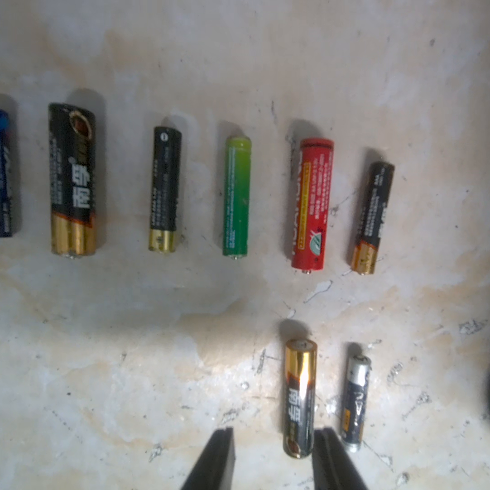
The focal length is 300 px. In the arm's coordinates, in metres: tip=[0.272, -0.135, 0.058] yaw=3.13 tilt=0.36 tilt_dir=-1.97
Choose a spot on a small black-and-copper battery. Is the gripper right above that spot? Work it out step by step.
Small black-and-copper battery: pixel (299, 348)
Going straight down, the gripper lands at: (267, 373)
Offset right in the picture ≈ 0.013 m
Offset up in the picture ≈ 0.014 m
Picture right, in the arm's axes = (cos(yaw), sin(yaw)) = (cos(3.13), sin(3.13)) = (-1.000, 0.012)
Picture up, in the arm's axes = (-sin(yaw), cos(yaw)) = (-0.012, -1.000)
Move = offset right × picture right + offset up × picture up = 0.013 × (-1.000, 0.012) + 0.014 × (-0.012, -1.000) = (-0.013, -0.014) m
New position = tip + move = (0.272, -0.135) + (-0.013, -0.014) = (0.259, -0.149) m
Length of the move = √((-0.013)² + (-0.014)²) = 0.019 m
Lined up (within 0.02 m)? 0.019 < 0.02, so yes
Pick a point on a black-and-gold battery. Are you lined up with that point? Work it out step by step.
Black-and-gold battery: pixel (381, 170)
Going straight down, the gripper lands at: (267, 373)
Offset right in the picture ≈ 0.045 m
Offset up in the picture ≈ 0.084 m
Picture right, in the arm's axes = (cos(yaw), sin(yaw)) = (cos(3.13), sin(3.13)) = (-1.000, 0.012)
Picture up, in the arm's axes = (-sin(yaw), cos(yaw)) = (-0.012, -1.000)
Move = offset right × picture right + offset up × picture up = 0.045 × (-1.000, 0.012) + 0.084 × (-0.012, -1.000) = (-0.046, -0.083) m
New position = tip + move = (0.272, -0.135) + (-0.046, -0.083) = (0.226, -0.218) m
Length of the move = √((-0.046)² + (-0.083)²) = 0.095 m
Lined up (within 0.02 m)? 0.095 ≥ 0.02, so no
